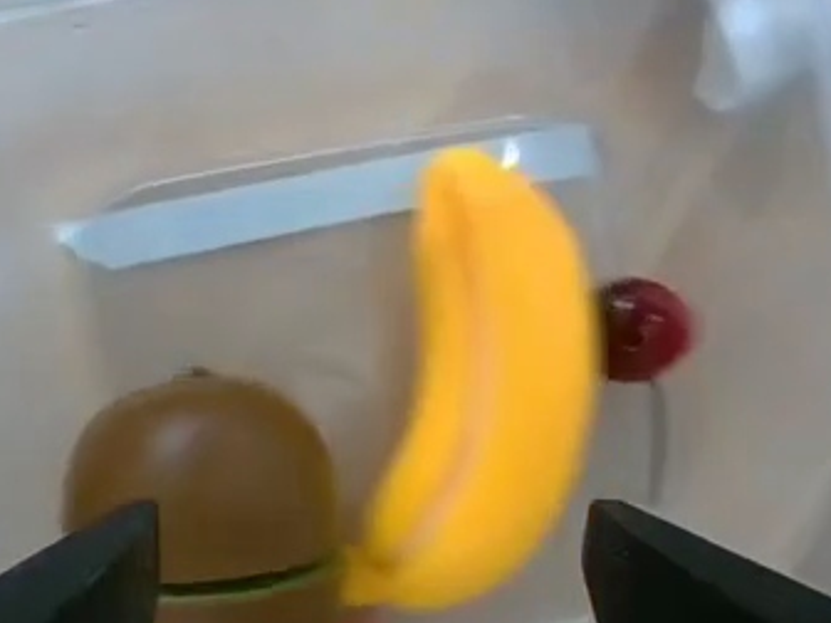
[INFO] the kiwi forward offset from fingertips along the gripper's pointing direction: 0.02 m
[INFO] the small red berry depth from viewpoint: 0.17 m
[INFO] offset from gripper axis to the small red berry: right by 0.06 m; up by 0.01 m
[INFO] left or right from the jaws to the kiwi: left
